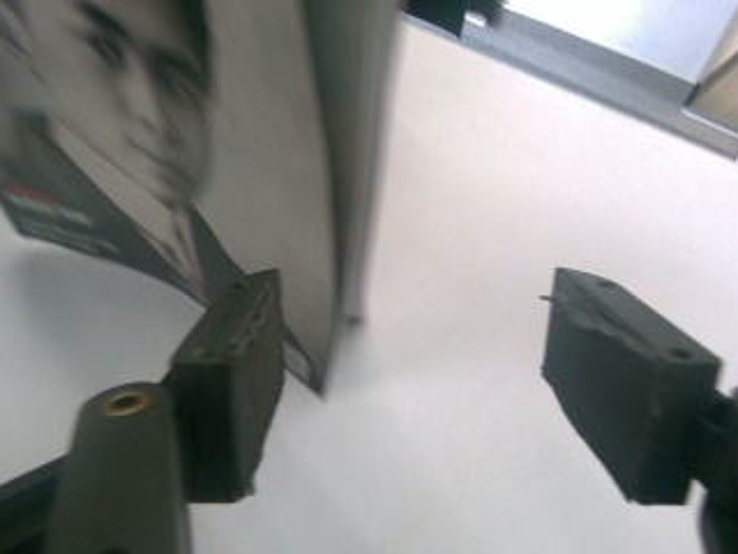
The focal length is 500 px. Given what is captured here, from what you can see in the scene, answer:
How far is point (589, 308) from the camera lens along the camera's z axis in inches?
3.40

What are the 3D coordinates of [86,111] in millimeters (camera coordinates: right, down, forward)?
(-111, -65, 197)

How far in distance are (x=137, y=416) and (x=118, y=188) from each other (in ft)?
0.622

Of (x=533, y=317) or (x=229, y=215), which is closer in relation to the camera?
(x=229, y=215)

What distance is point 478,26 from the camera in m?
1.910

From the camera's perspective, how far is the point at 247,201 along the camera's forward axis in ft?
0.598

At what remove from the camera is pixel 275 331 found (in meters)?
0.090

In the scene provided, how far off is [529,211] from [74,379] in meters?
0.277

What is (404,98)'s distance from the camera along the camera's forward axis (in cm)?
40.7

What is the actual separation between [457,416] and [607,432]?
161mm

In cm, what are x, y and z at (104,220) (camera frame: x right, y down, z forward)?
(-13.2, -2.8, 25.0)

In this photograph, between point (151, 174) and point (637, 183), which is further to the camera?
point (637, 183)

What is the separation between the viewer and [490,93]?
1.356ft

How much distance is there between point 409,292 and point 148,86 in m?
0.166

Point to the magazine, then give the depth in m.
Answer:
(185, 151), 0.183 m

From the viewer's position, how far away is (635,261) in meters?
0.298

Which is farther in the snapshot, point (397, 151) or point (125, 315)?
point (397, 151)

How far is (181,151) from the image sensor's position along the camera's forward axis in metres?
0.184
